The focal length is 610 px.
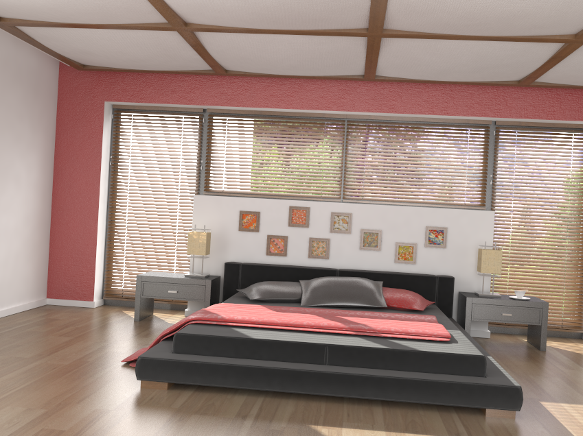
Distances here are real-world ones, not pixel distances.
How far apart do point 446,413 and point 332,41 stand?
2720 millimetres

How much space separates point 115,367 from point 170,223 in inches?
98.2

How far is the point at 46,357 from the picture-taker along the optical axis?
163 inches

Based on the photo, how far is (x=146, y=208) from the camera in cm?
640

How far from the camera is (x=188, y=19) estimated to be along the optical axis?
4.27 metres

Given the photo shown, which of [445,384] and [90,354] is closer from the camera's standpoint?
[445,384]

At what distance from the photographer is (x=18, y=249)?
5681 millimetres

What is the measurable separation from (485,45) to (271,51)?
1.61 meters

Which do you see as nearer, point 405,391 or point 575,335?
point 405,391

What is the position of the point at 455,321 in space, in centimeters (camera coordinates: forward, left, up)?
(540, -146, -93)

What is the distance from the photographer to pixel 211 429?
9.68ft

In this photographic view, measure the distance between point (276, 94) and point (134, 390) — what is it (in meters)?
3.44

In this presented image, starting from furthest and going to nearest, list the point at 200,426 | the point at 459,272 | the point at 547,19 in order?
the point at 459,272, the point at 547,19, the point at 200,426

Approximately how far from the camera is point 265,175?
6237 millimetres

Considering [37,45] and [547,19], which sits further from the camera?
[37,45]

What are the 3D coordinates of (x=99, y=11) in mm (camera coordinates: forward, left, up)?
(4072, 1280, 1374)

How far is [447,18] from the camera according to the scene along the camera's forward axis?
12.3ft

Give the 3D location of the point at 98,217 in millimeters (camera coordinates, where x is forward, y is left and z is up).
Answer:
(6214, 1960, 3)

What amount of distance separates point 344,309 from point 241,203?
162 cm

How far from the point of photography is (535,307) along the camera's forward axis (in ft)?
17.3

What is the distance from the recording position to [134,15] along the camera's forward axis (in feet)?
13.7

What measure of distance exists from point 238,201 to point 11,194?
2.05 metres

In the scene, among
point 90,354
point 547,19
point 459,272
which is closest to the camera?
point 547,19
